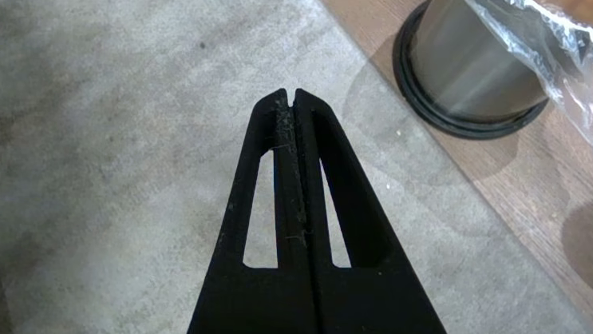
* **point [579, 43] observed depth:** 47.1 cm
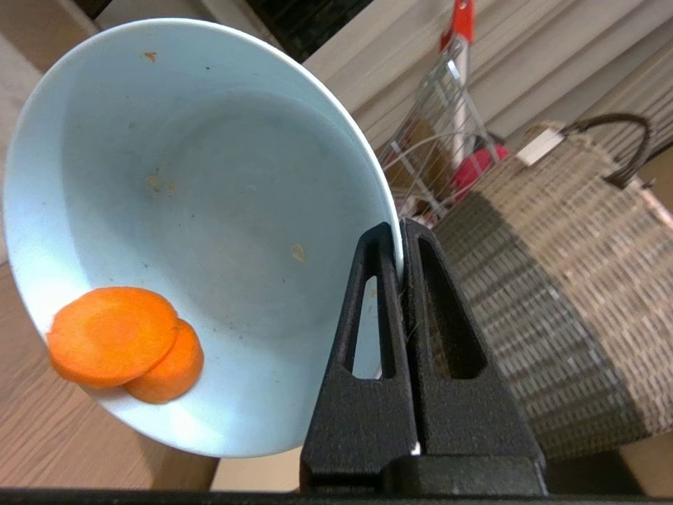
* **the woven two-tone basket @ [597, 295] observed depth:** 47.8 cm
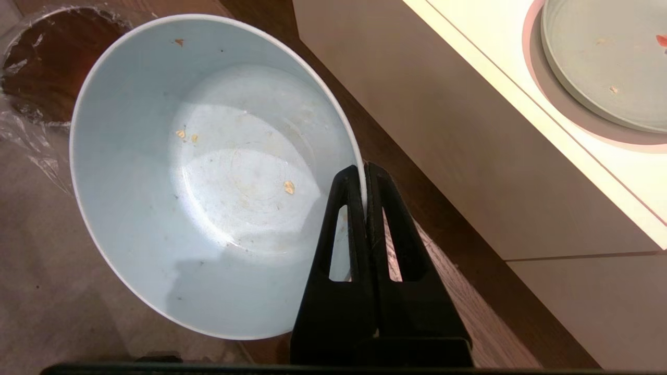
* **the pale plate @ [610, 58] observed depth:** 32.5 cm
